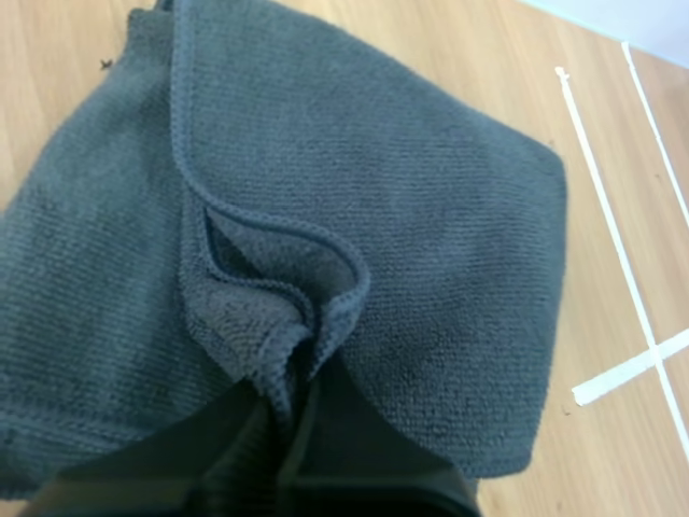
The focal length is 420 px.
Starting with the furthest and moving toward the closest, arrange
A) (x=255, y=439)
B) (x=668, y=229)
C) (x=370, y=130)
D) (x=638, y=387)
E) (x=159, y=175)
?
1. (x=668, y=229)
2. (x=638, y=387)
3. (x=370, y=130)
4. (x=159, y=175)
5. (x=255, y=439)

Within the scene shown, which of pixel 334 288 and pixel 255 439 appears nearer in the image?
pixel 255 439

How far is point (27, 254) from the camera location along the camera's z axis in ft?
0.365

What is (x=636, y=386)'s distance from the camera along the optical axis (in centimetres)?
29.2

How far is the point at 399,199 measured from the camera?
15.3 cm

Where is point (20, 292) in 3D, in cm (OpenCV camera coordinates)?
(-8.7, 1.0, 10.9)

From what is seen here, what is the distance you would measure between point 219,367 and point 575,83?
384 mm

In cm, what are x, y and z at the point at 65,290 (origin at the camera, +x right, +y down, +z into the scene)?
(-7.9, 1.0, 11.4)

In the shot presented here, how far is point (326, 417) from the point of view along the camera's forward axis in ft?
0.250

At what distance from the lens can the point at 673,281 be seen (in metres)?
0.369

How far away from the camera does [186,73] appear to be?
13.6 centimetres

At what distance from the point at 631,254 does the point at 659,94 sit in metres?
0.262

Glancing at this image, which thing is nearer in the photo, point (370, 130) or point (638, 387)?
point (370, 130)

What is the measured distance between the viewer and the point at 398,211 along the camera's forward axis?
0.152 metres

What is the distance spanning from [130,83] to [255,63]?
4.3cm

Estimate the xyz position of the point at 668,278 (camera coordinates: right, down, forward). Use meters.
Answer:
(0.279, 0.020, 0.365)

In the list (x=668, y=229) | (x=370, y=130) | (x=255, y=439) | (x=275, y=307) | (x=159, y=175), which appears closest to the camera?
(x=255, y=439)

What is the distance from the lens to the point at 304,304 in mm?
119

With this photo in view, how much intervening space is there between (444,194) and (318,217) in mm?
51

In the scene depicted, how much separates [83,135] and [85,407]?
0.081m

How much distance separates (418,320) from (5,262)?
0.390ft

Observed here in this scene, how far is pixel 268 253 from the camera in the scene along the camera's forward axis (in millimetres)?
126

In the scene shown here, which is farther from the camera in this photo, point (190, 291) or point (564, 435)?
point (564, 435)
